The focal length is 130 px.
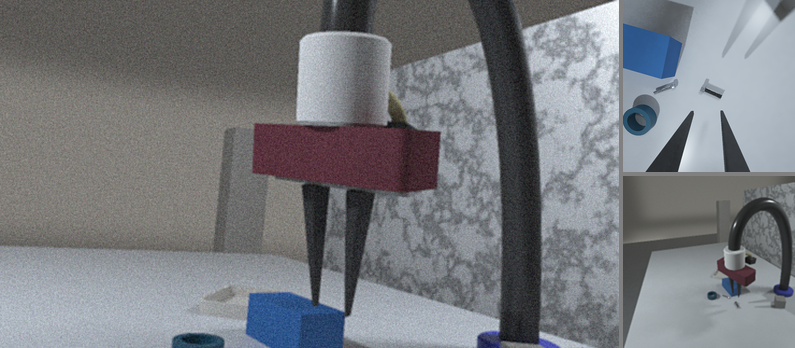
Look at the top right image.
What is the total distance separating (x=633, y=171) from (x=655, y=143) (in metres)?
0.08

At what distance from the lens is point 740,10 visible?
18.4 centimetres

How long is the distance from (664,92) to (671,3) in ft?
0.46

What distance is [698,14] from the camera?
0.631ft

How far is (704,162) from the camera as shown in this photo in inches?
9.02

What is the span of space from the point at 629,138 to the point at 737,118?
0.658 ft

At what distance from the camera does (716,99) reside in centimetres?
20.9

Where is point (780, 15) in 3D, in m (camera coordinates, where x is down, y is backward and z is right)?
(-0.103, -0.179, 0.104)

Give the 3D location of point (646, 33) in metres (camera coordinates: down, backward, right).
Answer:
(-0.065, -0.159, -0.077)

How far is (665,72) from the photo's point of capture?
17.3 centimetres

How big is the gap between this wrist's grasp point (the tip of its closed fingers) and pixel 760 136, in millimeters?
123

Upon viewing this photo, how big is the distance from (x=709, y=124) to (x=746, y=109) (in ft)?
0.22

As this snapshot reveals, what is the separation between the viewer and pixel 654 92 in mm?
212

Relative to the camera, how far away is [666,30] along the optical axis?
0.661 feet

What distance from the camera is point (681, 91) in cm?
21.4

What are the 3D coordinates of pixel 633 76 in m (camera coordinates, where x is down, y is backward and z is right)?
(-0.016, -0.220, -0.128)

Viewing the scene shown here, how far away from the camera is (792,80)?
191 millimetres

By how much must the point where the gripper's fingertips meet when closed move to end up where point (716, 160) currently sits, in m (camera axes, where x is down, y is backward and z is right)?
(0.104, -0.081, 0.015)

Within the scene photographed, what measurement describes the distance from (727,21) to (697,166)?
253mm

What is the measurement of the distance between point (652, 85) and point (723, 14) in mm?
162
